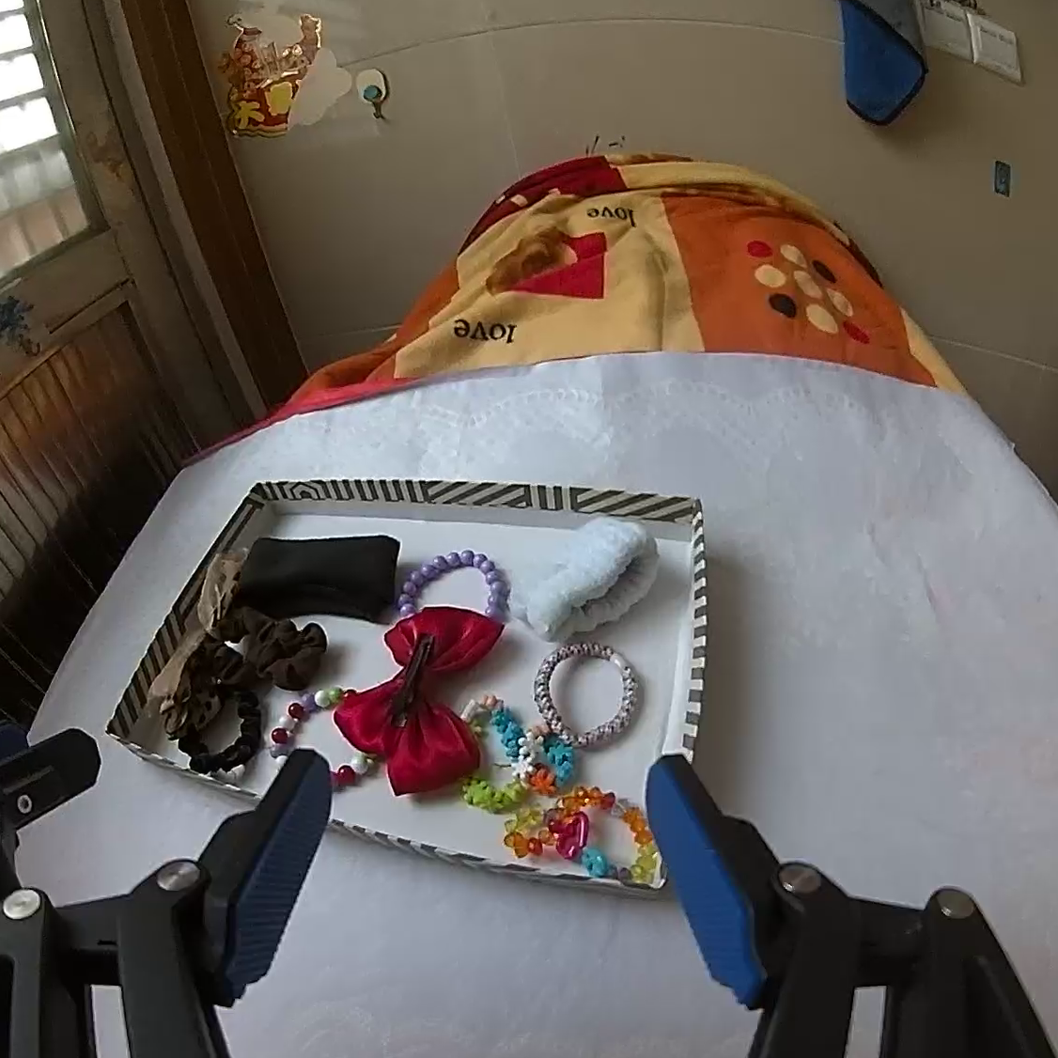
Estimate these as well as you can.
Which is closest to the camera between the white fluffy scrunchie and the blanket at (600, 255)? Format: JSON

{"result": "white fluffy scrunchie"}

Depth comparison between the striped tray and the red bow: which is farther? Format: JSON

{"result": "striped tray"}

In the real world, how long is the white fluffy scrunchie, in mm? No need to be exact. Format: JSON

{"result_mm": 84}

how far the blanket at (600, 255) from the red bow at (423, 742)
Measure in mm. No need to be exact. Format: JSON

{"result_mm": 463}

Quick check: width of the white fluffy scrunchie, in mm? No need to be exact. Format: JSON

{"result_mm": 51}

